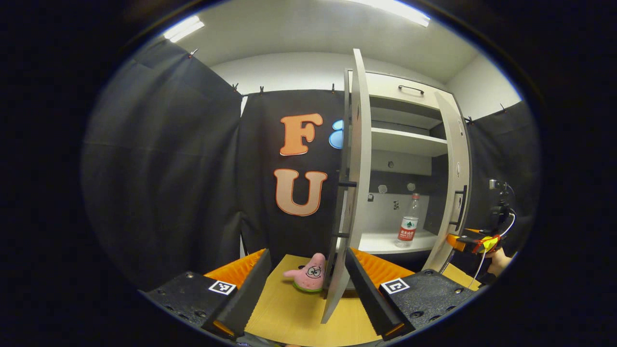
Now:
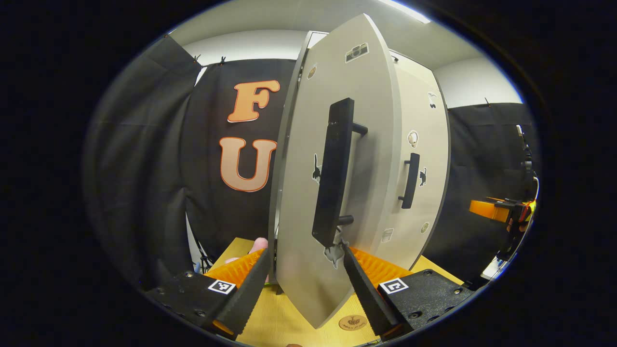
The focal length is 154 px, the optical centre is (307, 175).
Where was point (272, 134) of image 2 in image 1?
[322, 166]
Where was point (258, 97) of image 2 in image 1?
[305, 131]
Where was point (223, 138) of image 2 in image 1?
[277, 169]
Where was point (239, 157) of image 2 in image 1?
[293, 186]
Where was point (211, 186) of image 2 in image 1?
[266, 211]
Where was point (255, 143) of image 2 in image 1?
[307, 175]
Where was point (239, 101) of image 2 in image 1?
[288, 135]
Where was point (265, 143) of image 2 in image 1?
[317, 175]
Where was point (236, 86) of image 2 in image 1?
[282, 120]
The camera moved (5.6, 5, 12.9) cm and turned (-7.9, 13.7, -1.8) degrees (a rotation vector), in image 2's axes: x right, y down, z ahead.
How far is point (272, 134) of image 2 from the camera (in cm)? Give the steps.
Match in image 1: (322, 166)
Lens distortion: too large to triangulate
Estimated depth: about 75.2 cm
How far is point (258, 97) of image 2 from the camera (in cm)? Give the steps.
Match in image 1: (305, 131)
Lens distortion: too large to triangulate
Estimated depth: about 72.4 cm
